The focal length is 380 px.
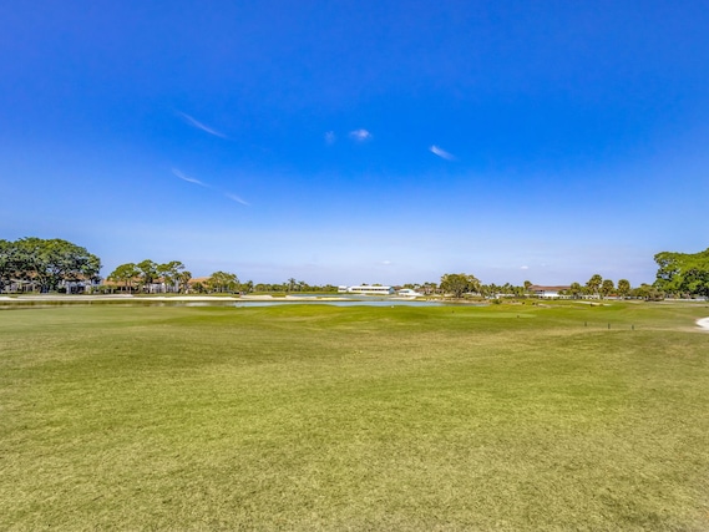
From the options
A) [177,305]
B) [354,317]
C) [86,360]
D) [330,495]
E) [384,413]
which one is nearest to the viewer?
[330,495]

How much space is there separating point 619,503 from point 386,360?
8867mm

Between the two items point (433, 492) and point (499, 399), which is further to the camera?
point (499, 399)

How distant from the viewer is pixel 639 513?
3827 millimetres

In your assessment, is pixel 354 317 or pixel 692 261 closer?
pixel 354 317

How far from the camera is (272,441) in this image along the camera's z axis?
565cm

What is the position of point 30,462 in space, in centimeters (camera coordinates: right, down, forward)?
(-405, 248, 498)

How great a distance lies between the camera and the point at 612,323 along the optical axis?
2799 cm

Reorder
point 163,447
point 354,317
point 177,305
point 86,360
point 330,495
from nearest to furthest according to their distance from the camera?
point 330,495 → point 163,447 → point 86,360 → point 354,317 → point 177,305

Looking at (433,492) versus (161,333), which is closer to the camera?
(433,492)

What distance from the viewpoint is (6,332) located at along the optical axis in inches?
709

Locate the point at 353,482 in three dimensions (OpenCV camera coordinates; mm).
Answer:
(-6, 2521, 4431)

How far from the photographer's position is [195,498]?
13.5 feet

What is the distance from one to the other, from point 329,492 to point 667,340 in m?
18.3

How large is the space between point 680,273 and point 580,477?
66.8 metres

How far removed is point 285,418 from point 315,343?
10.2m

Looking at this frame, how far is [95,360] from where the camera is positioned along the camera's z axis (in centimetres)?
1153

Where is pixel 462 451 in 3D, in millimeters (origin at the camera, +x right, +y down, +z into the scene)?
(1529, 2613, 5291)

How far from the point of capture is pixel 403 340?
17938 mm

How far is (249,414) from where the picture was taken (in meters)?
6.95

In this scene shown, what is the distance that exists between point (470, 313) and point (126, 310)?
112 ft

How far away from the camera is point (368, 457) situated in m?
5.10

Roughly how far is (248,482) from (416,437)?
2.57 metres
